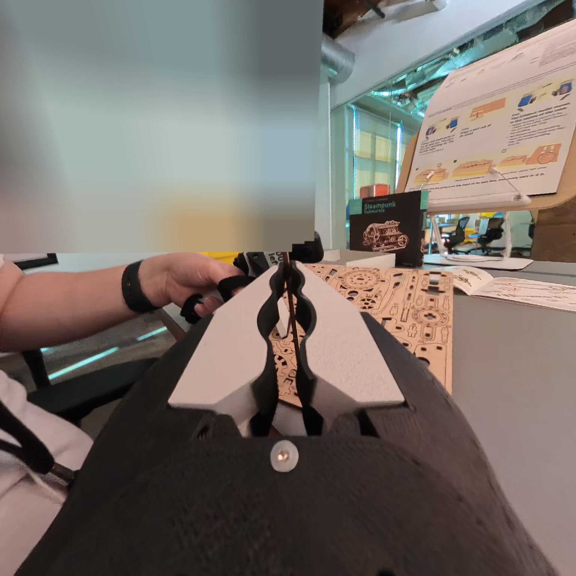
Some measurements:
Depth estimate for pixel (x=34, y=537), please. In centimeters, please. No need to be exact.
I'd estimate 12 cm.

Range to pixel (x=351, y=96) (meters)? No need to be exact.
About 3.12 m from the camera.

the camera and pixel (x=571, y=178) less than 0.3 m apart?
No.

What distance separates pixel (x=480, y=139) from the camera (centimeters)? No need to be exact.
Its depth is about 53 cm.

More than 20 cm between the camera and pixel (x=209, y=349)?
No.

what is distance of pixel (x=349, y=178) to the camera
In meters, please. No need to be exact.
Approximately 4.29 m.

